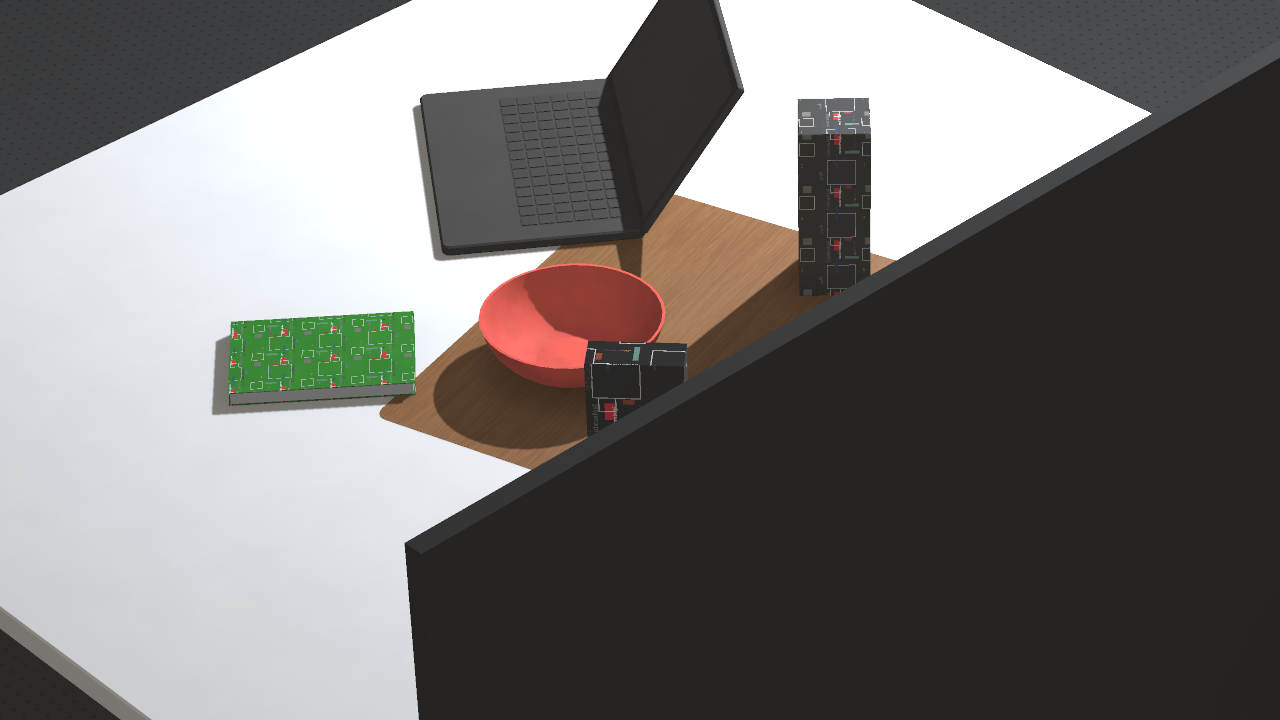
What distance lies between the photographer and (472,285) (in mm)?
4032

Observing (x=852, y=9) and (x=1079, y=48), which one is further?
(x=1079, y=48)

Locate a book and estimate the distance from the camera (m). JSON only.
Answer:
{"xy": [322, 358], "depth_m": 3.903}

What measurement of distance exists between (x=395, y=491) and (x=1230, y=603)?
2.791 ft

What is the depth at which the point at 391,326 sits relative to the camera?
3.946 meters

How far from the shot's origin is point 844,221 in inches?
155.23

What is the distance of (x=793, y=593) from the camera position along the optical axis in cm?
333.5

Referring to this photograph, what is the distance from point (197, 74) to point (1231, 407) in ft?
8.141

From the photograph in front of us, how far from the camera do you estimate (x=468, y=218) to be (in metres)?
4.115

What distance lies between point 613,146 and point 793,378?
3.480 ft

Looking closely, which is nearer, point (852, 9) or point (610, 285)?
point (610, 285)

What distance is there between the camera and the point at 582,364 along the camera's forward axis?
3.901 metres

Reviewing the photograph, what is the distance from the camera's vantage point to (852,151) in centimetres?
389.4

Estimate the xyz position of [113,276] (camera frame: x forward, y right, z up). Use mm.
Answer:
(4066, -554, 88)

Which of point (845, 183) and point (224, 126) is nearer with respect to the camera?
point (845, 183)

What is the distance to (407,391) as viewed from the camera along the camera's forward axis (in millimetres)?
3871

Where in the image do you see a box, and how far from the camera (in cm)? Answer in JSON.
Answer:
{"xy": [833, 194], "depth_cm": 392.4}

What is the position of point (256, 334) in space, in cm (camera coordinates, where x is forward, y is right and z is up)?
(394.2, -39.1, 2.6)

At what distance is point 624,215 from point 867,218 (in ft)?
0.987
